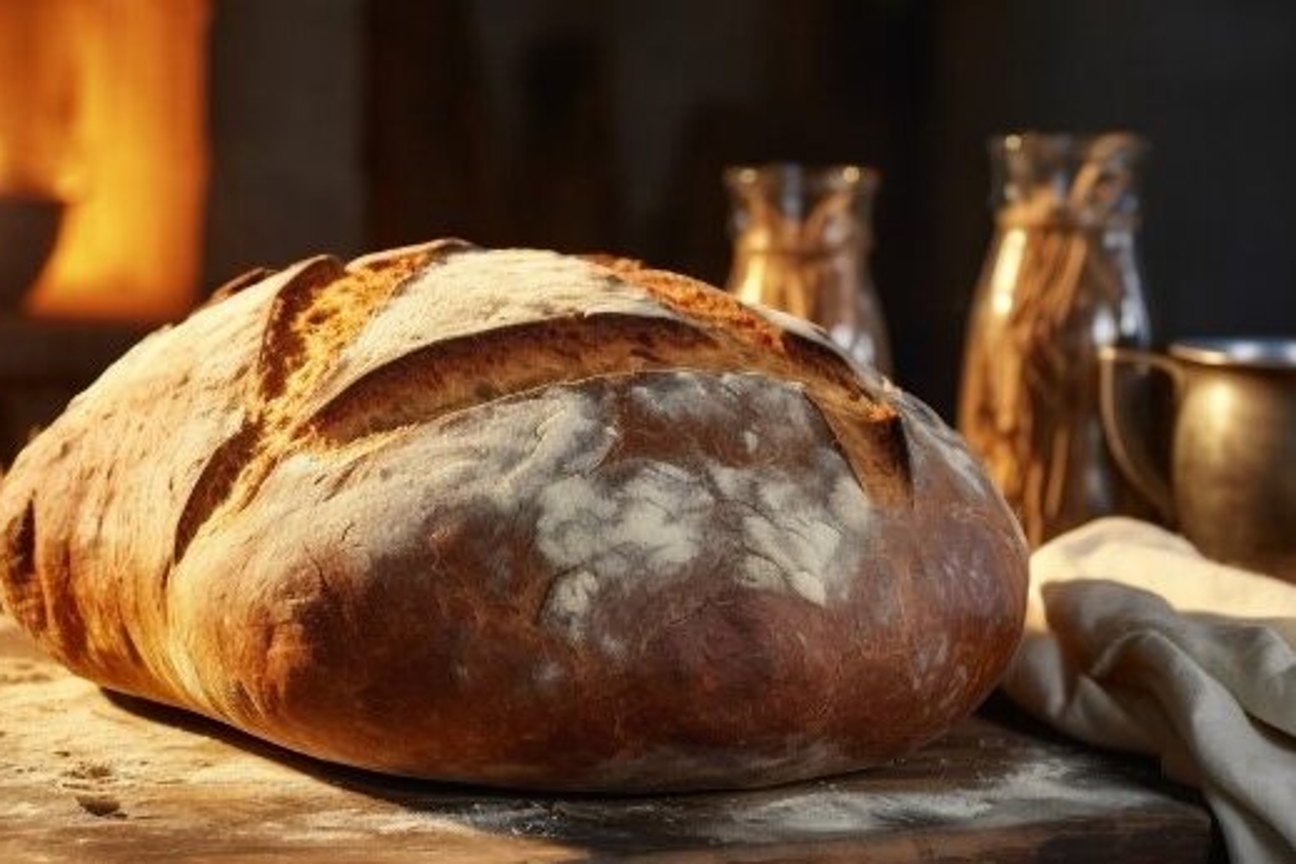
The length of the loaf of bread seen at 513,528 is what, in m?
Approximately 0.31 meters.
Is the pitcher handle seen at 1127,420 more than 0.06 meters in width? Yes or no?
No
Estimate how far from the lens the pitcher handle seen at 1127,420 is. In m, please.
It's 1.36 meters away.
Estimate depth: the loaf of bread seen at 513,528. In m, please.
About 1.03 meters from the camera.
